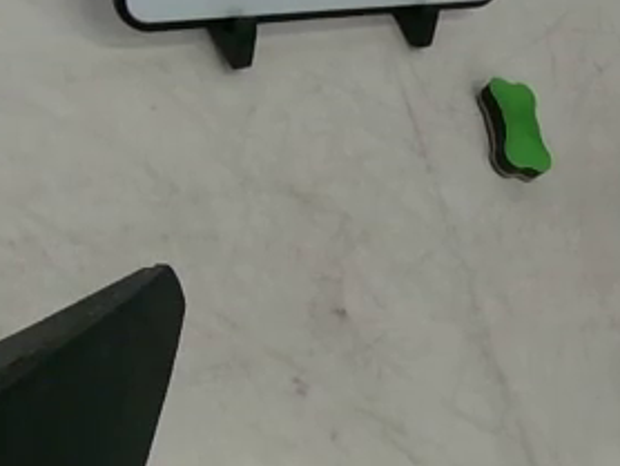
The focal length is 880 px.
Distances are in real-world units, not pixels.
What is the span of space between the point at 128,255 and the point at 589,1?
0.490 meters

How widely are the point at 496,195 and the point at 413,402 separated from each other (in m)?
0.166

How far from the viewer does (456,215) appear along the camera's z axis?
546 mm

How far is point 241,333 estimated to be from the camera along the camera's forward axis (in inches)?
17.60

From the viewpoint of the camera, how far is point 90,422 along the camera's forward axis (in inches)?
4.68

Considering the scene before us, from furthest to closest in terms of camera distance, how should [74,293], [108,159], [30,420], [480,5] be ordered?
[480,5]
[108,159]
[74,293]
[30,420]

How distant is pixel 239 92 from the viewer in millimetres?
510

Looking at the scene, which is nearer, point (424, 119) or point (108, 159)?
point (108, 159)

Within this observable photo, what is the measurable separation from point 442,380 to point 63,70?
0.260 m

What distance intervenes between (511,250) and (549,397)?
97mm

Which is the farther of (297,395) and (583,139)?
(583,139)

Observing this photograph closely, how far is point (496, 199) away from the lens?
1.869 feet

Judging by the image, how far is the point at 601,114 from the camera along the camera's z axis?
665mm

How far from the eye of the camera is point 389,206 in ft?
1.724

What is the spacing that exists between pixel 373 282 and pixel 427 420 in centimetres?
8.1

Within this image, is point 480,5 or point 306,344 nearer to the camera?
point 306,344

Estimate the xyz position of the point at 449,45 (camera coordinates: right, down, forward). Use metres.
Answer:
(0.100, -0.134, 0.614)

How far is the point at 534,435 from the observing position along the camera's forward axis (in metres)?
0.500

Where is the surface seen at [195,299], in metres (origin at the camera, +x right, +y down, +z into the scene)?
(-0.055, 0.032, 0.444)

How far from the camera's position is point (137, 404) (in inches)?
5.33

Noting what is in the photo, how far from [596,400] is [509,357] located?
2.70 inches

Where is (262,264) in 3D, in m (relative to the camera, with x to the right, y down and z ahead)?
(-0.024, 0.016, 0.469)

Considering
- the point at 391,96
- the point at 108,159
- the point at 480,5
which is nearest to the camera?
the point at 108,159
